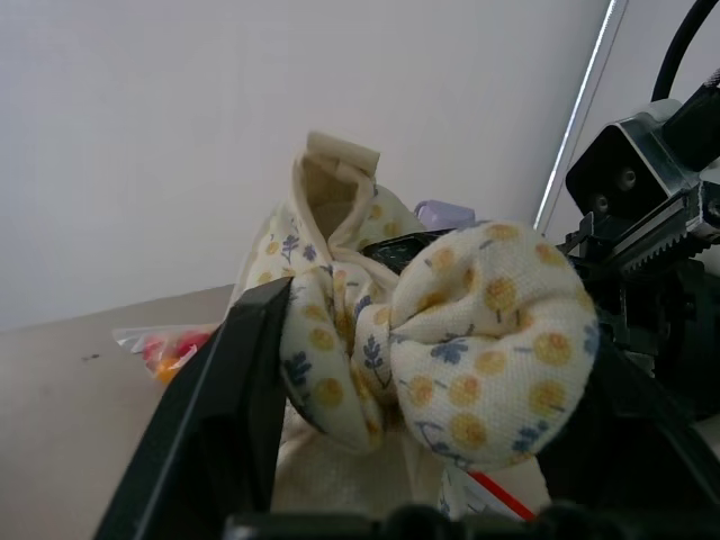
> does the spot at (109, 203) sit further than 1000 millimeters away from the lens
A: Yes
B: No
B
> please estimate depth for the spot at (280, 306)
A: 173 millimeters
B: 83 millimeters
B
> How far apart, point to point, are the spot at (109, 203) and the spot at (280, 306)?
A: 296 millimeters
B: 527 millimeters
B
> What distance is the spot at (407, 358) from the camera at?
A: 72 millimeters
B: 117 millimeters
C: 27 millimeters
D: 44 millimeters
A
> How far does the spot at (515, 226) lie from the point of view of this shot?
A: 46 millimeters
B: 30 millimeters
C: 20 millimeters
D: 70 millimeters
D
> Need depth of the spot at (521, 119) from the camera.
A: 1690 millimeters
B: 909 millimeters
B
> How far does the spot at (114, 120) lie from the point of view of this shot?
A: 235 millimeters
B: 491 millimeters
B
